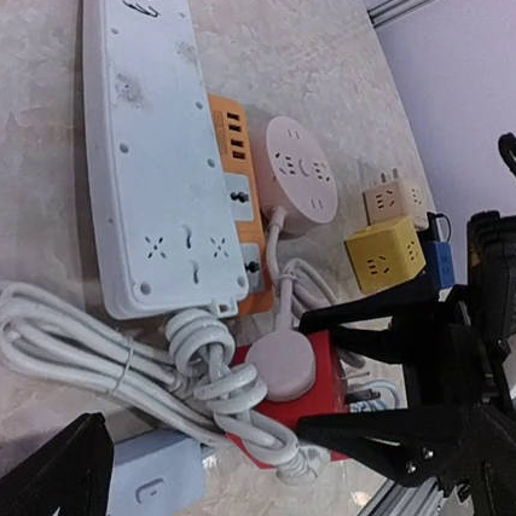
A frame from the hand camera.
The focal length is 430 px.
> A scanner reads this picture one horizontal line at a time, beginning with the top line. Which of the round pink socket @ [294, 169] or the round pinkish-white plug does it reach first?
the round pink socket
> A horizontal line sweeps up the photo from the bottom edge. Which of the round pinkish-white plug or the round pink socket @ [294, 169] does it touch first?
the round pinkish-white plug
> In 'the round pinkish-white plug is ___ the camera than the round pink socket @ [294, 169]', which phrase, closer to or farther from, would make the sentence right?
closer to
